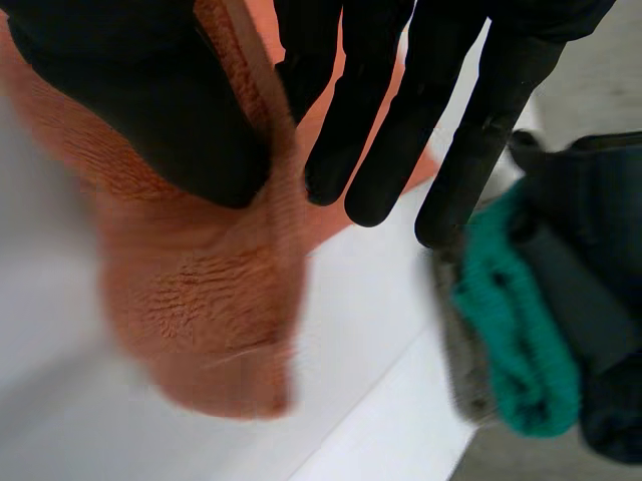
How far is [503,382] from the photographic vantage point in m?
0.29

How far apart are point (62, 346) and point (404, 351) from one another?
0.23 meters

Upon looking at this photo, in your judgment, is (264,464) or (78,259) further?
(264,464)

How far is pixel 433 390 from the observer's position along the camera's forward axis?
33.1cm

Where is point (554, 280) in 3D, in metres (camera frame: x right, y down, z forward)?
(0.146, 0.027, 0.243)

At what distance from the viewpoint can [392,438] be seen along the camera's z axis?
289 millimetres

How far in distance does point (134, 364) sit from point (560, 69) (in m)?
0.67

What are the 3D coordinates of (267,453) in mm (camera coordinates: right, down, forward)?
(-28, 119, 216)

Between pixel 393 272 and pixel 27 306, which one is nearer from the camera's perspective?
pixel 27 306

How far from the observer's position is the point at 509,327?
0.886ft

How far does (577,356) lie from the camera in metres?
0.25

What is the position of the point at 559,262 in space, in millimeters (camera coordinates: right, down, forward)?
(147, 15, 238)

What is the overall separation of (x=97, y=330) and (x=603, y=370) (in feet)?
0.96

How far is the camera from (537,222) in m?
0.26

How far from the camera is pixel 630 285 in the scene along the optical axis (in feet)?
0.75

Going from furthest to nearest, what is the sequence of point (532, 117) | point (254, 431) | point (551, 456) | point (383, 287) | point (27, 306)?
point (551, 456), point (532, 117), point (383, 287), point (254, 431), point (27, 306)

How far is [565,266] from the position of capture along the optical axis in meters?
0.24

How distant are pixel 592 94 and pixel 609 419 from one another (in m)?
0.49

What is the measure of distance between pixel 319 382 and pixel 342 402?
0.03 m

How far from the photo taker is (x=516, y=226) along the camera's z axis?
0.27m

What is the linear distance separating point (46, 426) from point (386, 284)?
22.0cm

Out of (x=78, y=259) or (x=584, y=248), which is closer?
(x=78, y=259)

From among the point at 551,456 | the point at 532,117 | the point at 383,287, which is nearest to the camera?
the point at 383,287
